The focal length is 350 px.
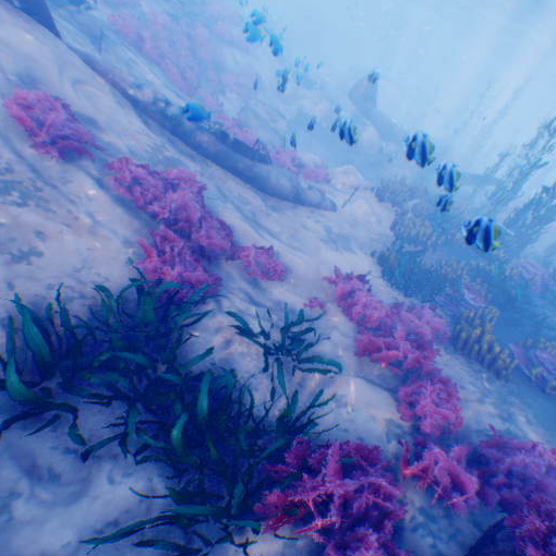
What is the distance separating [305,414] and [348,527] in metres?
1.65

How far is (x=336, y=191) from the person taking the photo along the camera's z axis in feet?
45.5

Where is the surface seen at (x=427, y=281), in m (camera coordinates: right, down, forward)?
(4.68, 0.13, 10.53)

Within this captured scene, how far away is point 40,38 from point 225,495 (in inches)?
395

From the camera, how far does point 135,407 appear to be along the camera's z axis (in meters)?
4.20

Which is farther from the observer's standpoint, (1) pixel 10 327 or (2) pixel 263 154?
(2) pixel 263 154

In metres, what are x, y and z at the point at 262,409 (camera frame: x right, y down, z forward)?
(-0.22, 1.98, 5.19)

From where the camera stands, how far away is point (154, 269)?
6168 mm

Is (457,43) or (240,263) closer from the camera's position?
(240,263)

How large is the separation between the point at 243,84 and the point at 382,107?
20591 millimetres

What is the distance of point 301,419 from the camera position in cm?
526

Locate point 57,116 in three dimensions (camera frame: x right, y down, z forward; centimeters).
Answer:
(-383, -282, 652)

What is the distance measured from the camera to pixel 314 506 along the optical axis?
3.98m

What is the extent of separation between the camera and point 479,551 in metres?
3.91

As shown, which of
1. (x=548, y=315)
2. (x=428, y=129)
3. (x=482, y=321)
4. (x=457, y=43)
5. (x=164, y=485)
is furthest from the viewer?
(x=457, y=43)

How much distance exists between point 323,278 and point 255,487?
5.12 metres

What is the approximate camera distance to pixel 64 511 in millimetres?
3594

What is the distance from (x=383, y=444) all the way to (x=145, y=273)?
4724 millimetres

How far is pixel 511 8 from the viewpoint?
29679 millimetres

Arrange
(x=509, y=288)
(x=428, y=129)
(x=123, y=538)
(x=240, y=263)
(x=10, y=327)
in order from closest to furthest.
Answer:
(x=123, y=538) < (x=10, y=327) < (x=240, y=263) < (x=509, y=288) < (x=428, y=129)

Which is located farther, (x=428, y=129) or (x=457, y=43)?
(x=457, y=43)

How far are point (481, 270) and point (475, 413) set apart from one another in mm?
6804

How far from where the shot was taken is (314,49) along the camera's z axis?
43.1 metres
